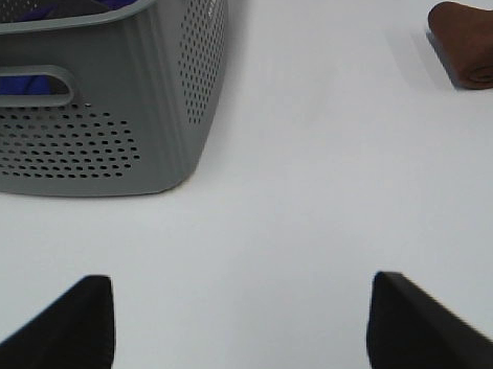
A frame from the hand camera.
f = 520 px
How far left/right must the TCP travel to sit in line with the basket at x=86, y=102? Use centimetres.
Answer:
Left 10.7 centimetres.
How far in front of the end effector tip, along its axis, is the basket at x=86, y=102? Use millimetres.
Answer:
269 millimetres.
